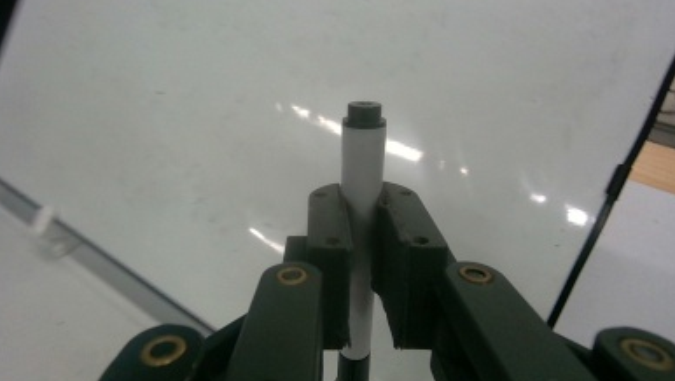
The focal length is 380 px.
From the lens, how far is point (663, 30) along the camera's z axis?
0.151m

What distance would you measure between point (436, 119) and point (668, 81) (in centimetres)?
8.6

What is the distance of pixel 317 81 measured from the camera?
193 millimetres

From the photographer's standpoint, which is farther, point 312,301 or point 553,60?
point 553,60

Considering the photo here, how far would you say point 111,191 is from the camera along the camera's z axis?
0.231 m

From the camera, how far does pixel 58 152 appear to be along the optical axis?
250 mm

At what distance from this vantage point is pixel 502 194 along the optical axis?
162 millimetres

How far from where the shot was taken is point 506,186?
0.531 feet

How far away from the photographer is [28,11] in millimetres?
274

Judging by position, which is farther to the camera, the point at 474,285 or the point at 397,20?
the point at 397,20

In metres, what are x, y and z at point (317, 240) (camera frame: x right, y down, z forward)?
(-0.004, 0.010, 0.079)

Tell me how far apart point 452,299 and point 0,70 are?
364 mm

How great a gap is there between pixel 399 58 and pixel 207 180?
0.119 metres

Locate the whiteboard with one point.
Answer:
(219, 116)

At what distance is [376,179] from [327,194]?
0.015 m

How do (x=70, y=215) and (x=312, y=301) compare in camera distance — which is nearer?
(x=312, y=301)

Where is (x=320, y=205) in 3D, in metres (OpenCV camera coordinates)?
(-0.004, 0.004, 0.095)

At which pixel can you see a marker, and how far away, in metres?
(361,212), 0.097 metres

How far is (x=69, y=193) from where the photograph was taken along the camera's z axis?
0.242 meters
